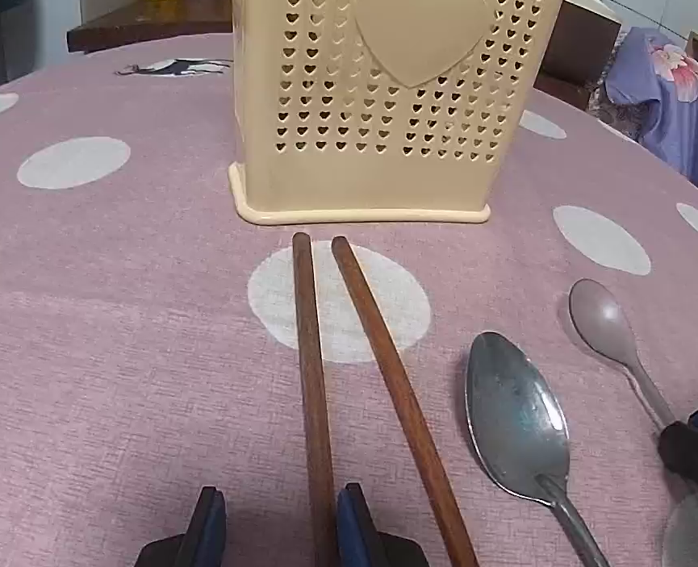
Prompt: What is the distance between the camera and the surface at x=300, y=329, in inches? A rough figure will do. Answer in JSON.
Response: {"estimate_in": 7}

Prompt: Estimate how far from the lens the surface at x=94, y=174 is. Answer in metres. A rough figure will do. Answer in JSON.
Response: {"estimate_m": 0.24}

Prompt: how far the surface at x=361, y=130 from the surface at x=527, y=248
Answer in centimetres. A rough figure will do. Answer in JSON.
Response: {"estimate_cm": 10}

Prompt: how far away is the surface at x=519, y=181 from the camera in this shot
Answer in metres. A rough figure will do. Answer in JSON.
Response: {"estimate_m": 0.31}

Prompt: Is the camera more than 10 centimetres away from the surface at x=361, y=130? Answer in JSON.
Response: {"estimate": true}

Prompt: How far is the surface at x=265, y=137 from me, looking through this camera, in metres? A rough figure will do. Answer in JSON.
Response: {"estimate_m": 0.20}

